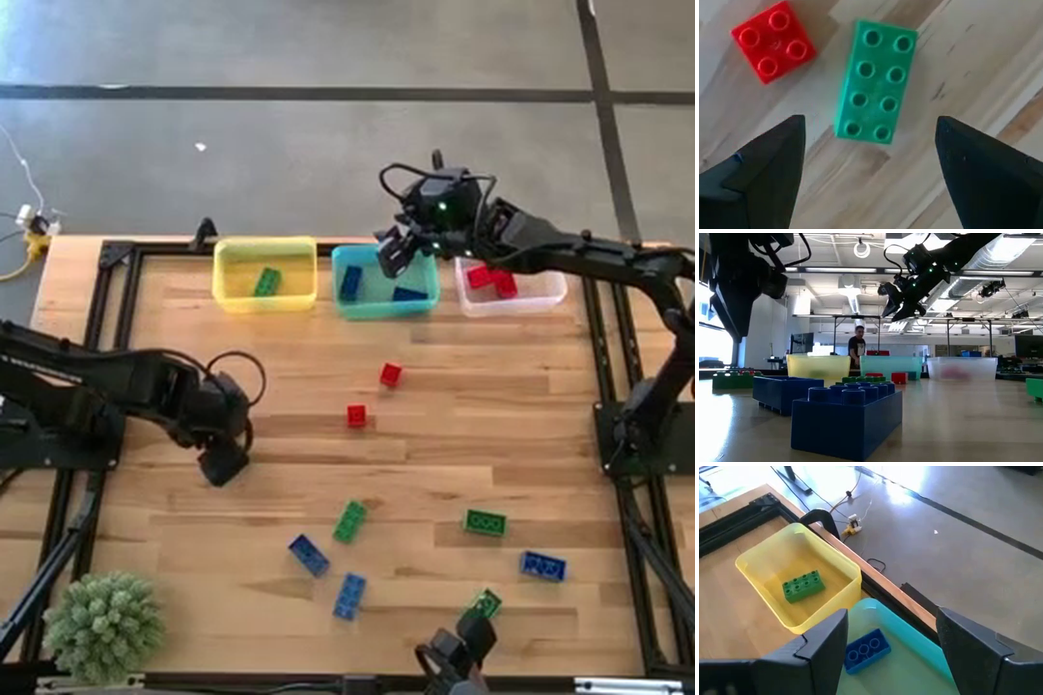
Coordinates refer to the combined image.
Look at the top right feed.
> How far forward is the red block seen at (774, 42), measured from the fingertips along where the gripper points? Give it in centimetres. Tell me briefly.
5.1 cm ahead.
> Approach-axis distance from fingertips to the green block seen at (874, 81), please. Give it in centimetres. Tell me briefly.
5.3 cm in the pointing direction.
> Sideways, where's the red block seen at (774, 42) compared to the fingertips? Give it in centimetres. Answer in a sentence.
I'd say 4.6 cm to the left.
